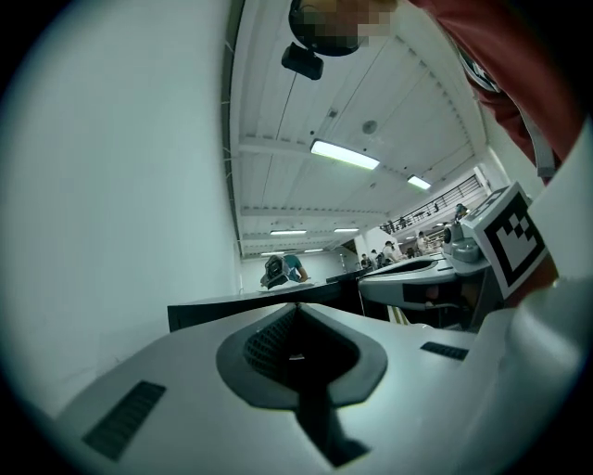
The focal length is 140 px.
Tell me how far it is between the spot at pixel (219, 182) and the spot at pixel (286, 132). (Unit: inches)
Approximately 46.1 in.
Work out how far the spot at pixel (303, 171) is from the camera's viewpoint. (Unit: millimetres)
Somewhere near 2563 mm.
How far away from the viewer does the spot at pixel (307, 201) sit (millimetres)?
Maybe 3700 mm.
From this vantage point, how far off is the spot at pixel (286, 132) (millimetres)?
Looks like 1722 mm.
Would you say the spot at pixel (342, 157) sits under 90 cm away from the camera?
No
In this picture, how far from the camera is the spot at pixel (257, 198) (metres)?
Maybe 3.093 m.
